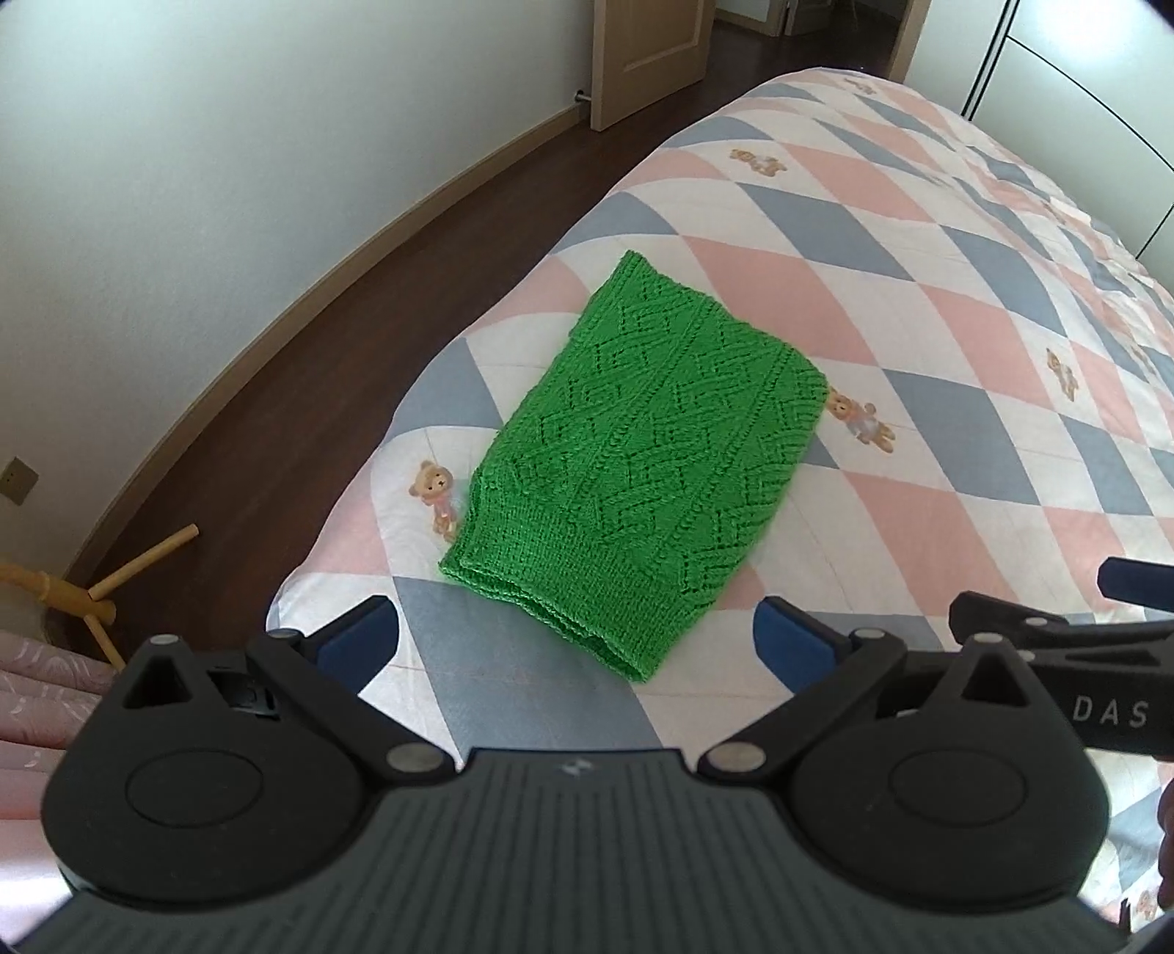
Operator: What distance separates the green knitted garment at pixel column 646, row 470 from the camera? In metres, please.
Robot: 0.344m.
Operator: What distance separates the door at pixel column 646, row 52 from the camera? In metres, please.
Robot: 1.452m.
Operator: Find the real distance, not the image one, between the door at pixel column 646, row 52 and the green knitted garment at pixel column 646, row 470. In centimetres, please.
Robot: 180.3cm.
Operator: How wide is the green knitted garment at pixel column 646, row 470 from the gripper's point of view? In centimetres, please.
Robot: 18.4cm.
